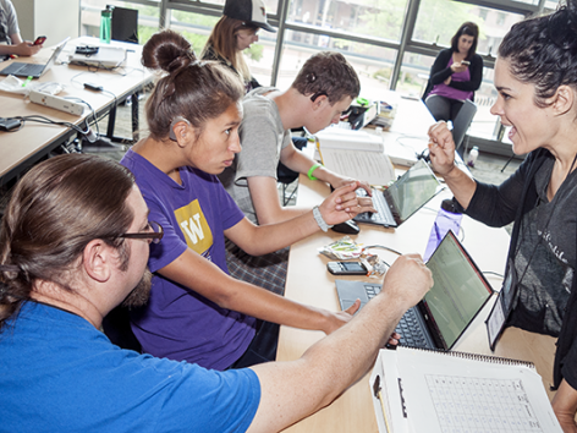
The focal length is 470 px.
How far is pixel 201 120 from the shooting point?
1279 mm

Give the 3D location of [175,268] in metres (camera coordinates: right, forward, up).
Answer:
(-0.27, 1.16, -0.13)

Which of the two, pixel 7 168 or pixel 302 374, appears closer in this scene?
pixel 302 374

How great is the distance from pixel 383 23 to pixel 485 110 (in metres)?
1.70

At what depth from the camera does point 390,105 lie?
360 centimetres

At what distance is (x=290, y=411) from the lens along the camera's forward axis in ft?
2.63

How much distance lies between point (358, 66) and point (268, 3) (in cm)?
128

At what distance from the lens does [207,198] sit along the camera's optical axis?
4.81 ft

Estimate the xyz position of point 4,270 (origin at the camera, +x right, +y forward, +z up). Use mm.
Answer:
(-441, 748, -85)

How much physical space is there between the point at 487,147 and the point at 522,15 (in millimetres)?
1511

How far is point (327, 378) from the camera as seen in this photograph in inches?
34.2

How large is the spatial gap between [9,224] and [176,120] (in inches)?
22.5

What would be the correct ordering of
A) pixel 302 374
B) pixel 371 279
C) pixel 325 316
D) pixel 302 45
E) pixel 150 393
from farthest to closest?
pixel 302 45 → pixel 371 279 → pixel 325 316 → pixel 302 374 → pixel 150 393

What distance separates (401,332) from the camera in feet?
4.07

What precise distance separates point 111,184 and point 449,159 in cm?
114

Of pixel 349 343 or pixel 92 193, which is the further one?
pixel 349 343

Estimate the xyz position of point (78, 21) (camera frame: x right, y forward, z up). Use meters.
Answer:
(-2.52, 5.77, 2.35)

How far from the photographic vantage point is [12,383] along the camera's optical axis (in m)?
0.65

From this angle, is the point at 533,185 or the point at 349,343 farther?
the point at 533,185

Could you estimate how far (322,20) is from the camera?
5.46 meters

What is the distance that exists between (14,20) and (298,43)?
2.90m

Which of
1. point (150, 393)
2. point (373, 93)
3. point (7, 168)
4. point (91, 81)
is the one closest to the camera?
point (150, 393)

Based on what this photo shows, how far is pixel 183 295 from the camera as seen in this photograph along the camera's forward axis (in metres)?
1.32
